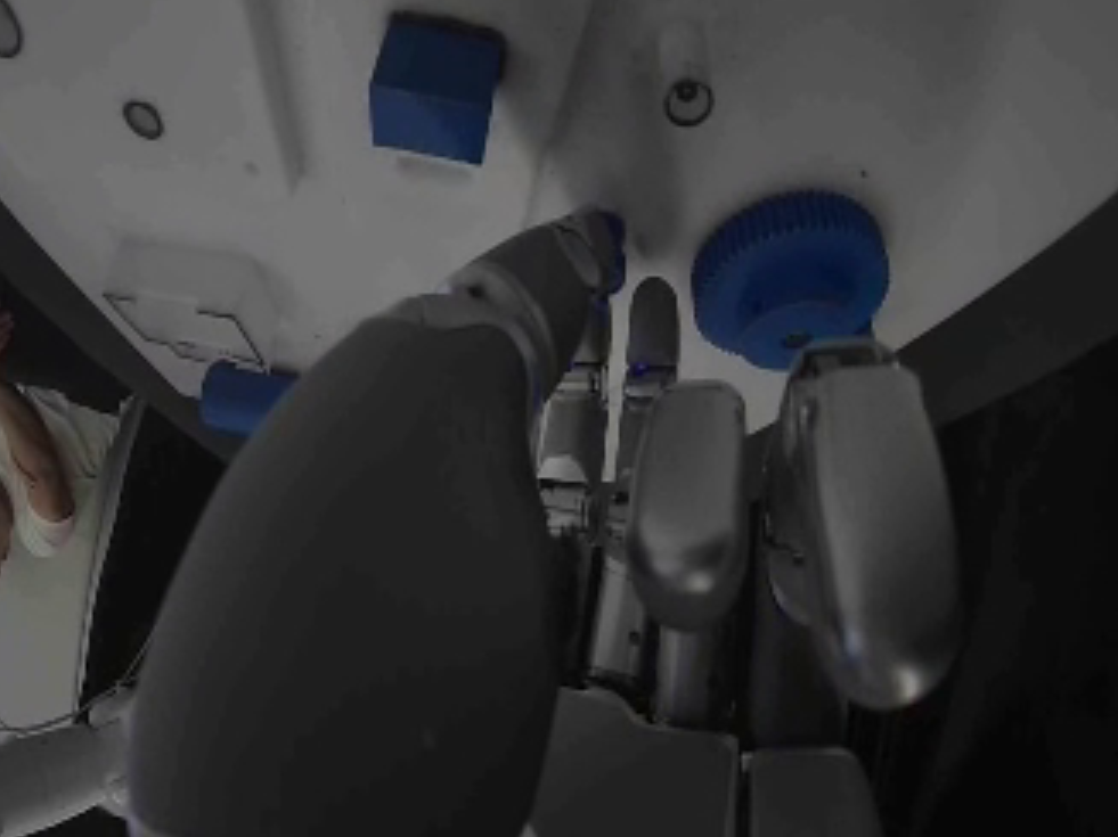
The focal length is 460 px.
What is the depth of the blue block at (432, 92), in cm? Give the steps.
Physical span ≈ 2.2 cm
Opposite edges: (421, 151), (447, 20)
Span in the image = √((447 - 421)² + (151 - 20)²) = 134 px
Depth = focal length · physical span / span in the image = 460 · 2.2 / 134 = 7.6 cm
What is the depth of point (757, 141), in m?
0.093
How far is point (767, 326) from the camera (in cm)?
12.0
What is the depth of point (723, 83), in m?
0.084
